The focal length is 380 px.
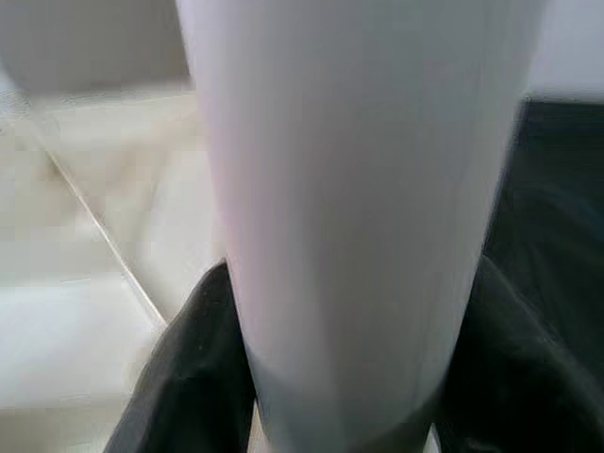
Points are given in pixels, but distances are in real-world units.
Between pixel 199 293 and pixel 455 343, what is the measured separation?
0.142 ft

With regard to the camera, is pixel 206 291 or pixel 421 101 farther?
pixel 206 291

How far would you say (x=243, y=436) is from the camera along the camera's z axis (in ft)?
0.21

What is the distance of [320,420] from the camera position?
0.195 feet

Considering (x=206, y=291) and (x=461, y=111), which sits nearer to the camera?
(x=461, y=111)

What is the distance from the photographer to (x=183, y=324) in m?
0.06

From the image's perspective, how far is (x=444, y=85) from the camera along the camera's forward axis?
4.5cm

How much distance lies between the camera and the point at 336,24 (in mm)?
42

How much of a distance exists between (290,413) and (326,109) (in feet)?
0.15

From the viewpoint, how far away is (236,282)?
0.188ft

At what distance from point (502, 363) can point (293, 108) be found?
0.05m

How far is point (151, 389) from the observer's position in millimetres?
56

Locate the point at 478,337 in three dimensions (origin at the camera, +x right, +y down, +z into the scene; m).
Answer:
(0.027, 0.017, 0.057)

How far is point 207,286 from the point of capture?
0.223 feet

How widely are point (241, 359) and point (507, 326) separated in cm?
4.2

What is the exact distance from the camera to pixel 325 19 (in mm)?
41

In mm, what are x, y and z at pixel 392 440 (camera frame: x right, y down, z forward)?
(14, 35, 61)

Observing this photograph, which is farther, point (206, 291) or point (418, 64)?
point (206, 291)

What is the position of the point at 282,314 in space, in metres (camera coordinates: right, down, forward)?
(-0.003, 0.013, 0.054)

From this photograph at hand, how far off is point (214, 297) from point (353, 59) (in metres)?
0.04
